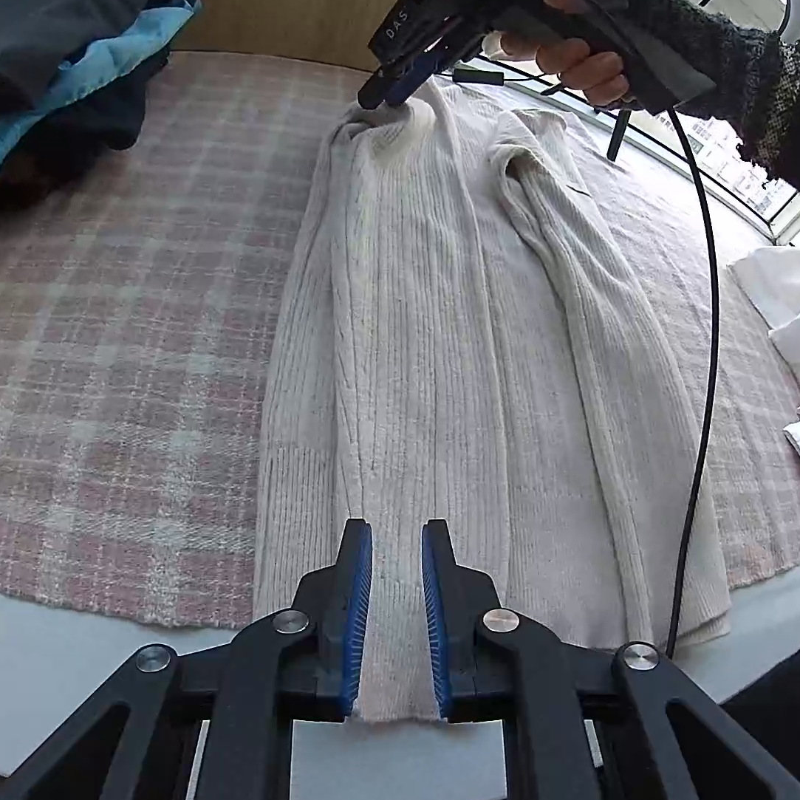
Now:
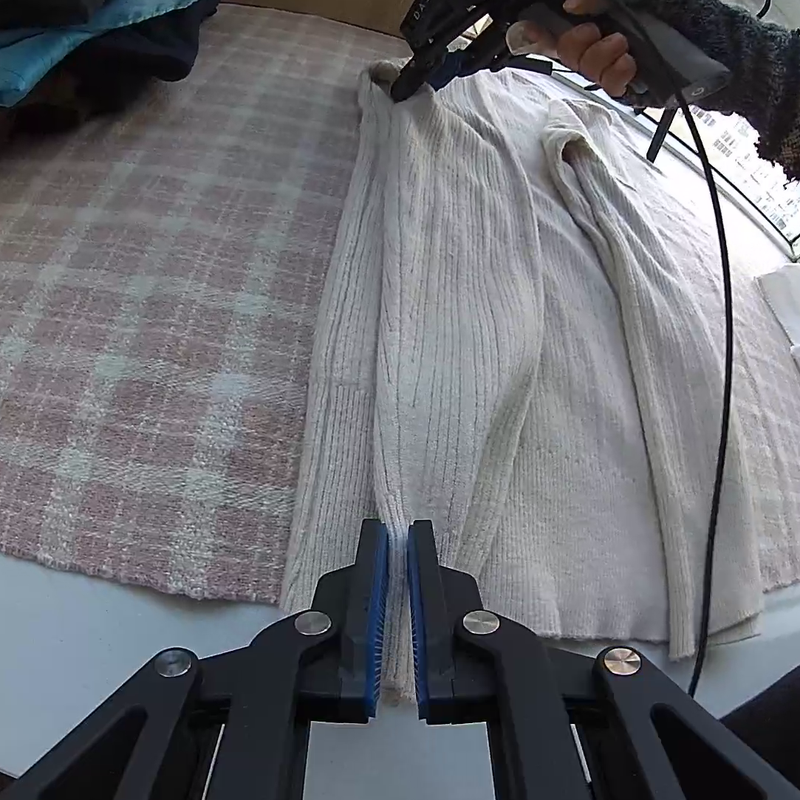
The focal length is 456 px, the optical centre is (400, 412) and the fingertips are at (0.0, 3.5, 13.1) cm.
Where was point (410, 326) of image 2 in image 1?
[364, 380]
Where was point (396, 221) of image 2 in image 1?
[345, 270]
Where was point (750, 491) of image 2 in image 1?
[711, 489]
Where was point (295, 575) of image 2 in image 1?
[260, 599]
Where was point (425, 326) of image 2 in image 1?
[378, 379]
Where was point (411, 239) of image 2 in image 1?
[361, 288]
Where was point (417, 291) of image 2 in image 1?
[369, 342]
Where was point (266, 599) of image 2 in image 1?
[227, 624]
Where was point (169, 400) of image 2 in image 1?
[135, 457]
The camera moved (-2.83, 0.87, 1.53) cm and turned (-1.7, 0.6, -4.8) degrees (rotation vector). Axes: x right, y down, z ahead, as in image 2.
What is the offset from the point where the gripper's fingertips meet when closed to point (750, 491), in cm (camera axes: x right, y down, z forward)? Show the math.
Match in image 1: (711, 489)
Lens distortion: too large to triangulate
Depth by eye ≈ 19.3 cm
Right of the camera ≈ 19.2 cm
Down from the camera ≈ 4.3 cm
From the fingertips = (right, down, depth) - fingertips = (19.2, 4.3, 19.3) - (0.0, 3.5, 13.1) = (19.2, 0.8, 6.2) cm
Would closing now pinch that exact spot? no
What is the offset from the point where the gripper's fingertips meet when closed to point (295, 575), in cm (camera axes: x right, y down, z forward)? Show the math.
Match in image 1: (260, 599)
Lens distortion: too large to triangulate
Depth by eye ≈ 13.1 cm
Right of the camera ≈ -3.2 cm
Down from the camera ≈ 5.0 cm
From the fingertips = (right, down, depth) - fingertips = (-3.2, 5.0, 13.1) - (0.0, 3.5, 13.1) = (-3.2, 1.5, 0.0) cm
Would closing now pinch that exact spot? maybe
